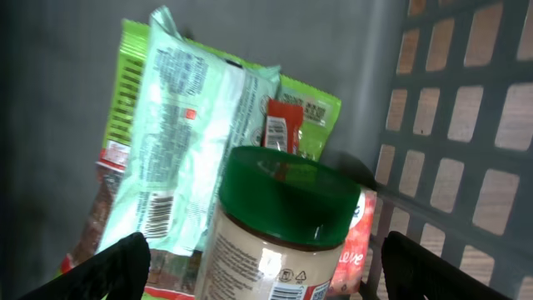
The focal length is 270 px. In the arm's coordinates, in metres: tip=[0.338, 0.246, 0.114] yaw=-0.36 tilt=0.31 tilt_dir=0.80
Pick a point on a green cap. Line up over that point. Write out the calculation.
Green cap: at (286, 195)
Spot straight below the gripper: (260, 230)
Offset right in the image: about 0.010 m
Offset up in the image: about 0.013 m
Image right, in the arm's axes = (cos(yaw), sin(yaw)) = (cos(-0.36), sin(-0.36)) = (0.936, -0.352)
Image up, in the arm's axes = (-sin(yaw), cos(yaw)) = (0.352, 0.936)
Move = offset right * image right + offset up * image up = 0.010 * (0.936, -0.352) + 0.013 * (0.352, 0.936) = (0.014, 0.009) m
Goal = tip + move = (0.338, 0.246) + (0.014, 0.009) = (0.352, 0.255) m
Length of the move = sqrt(0.014^2 + 0.009^2) = 0.017 m
Lined up before moving (within 0.02 m)? 0.017 < 0.02, so yes
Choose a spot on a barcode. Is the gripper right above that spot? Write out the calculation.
Barcode: at (276, 125)
Spot straight below the gripper: (260, 230)
Offset right in the image: about 0.016 m
Offset up in the image: about 0.036 m
Image right, in the arm's axes = (cos(yaw), sin(yaw)) = (cos(-0.36), sin(-0.36)) = (0.936, -0.352)
Image up, in the arm's axes = (-sin(yaw), cos(yaw)) = (0.352, 0.936)
Move = offset right * image right + offset up * image up = 0.016 * (0.936, -0.352) + 0.036 * (0.352, 0.936) = (0.028, 0.028) m
Goal = tip + move = (0.338, 0.246) + (0.028, 0.028) = (0.366, 0.274) m
Length of the move = sqrt(0.028^2 + 0.028^2) = 0.040 m
Lined up (within 0.02 m)? 0.040 >= 0.02, so no
